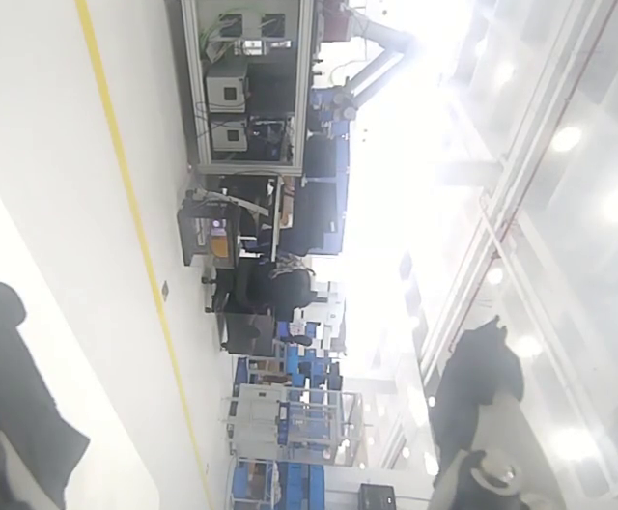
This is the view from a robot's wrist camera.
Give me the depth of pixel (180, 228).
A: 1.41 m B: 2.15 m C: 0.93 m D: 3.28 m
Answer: D
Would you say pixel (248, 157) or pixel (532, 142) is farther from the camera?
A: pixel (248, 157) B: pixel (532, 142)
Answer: B
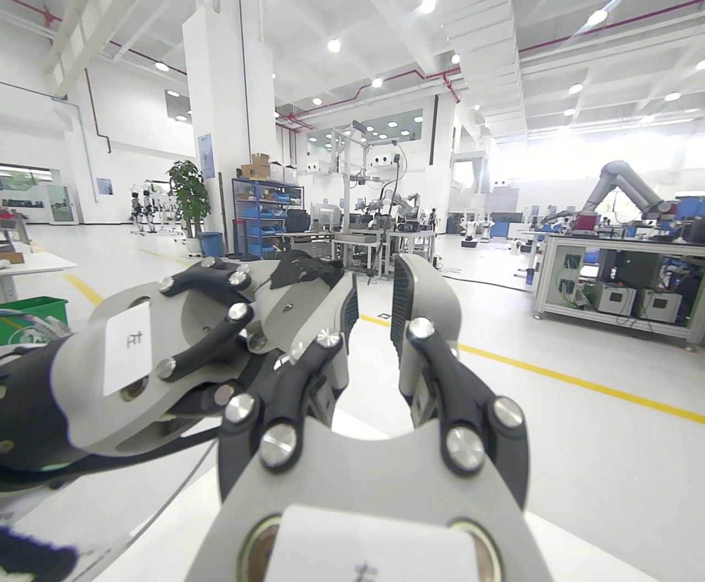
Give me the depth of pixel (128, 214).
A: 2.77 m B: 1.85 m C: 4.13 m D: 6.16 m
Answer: D
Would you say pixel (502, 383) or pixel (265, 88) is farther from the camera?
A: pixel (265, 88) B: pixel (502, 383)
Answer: A
